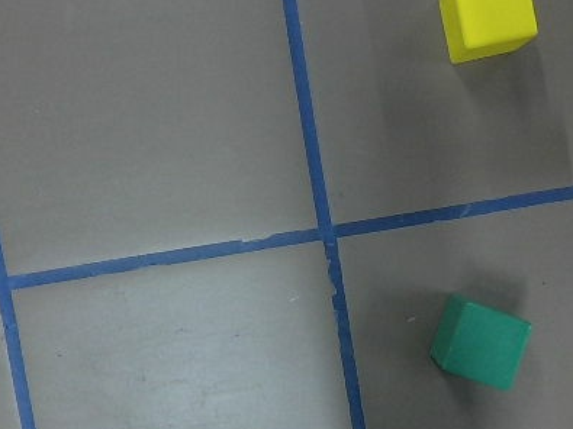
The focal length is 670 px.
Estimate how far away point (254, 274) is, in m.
0.492
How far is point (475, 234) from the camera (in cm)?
49.6
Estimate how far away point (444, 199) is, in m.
0.494
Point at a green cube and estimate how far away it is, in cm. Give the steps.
Location: (482, 342)
Edges: (438, 328), (522, 356)
Span in pixels = √((522 − 438)² + (356 − 328)²) = 89 px
Real span ≈ 6.0 cm
Depth = focal length × real span / span in pixels = 670 × 6.0 / 89 = 45.2 cm
